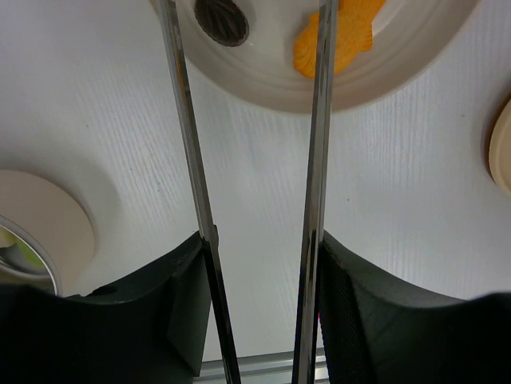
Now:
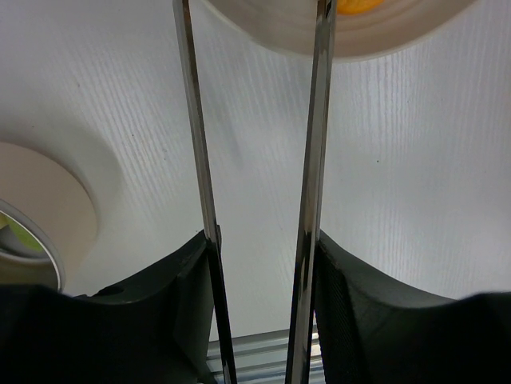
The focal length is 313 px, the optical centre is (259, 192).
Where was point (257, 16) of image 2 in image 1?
[239, 77]
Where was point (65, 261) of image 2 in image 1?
[63, 278]
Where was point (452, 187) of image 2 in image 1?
[418, 226]
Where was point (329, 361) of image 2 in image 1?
on the gripper
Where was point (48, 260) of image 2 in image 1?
[49, 276]
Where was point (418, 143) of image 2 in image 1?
[385, 186]
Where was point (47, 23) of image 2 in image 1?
[65, 76]
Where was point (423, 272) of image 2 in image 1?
hidden
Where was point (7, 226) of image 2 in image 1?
[15, 245]
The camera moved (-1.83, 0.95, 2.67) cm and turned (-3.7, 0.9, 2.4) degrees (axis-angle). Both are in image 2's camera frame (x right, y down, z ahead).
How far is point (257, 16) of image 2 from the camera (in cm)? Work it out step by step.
Same point in image 1: (239, 77)
Lens distortion: small
Without the rotation = (239, 77) rotated by (3.7, -0.9, -2.4) degrees = (228, 54)
Shift in y = 54 - 16 = 38 px
Pixels from centre = 54 - 192 = -138 px
Depth = (focal length × move down - pixels from centre × move ahead) / shift = (313 × 0.95 - (-138) × 2.67) / 38 = (297.35 - (-368.46)) / 38 = 665.81 / 38 = 17.5 cm
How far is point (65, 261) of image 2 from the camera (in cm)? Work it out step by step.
Same point in image 1: (63, 278)
Lens distortion: small
Without the rotation = (63, 278) rotated by (3.7, -0.9, -2.4) degrees = (63, 265)
Shift in y = 265 - 261 = 4 px, too small to triangulate
Estimated depth ≈ 19.3 cm
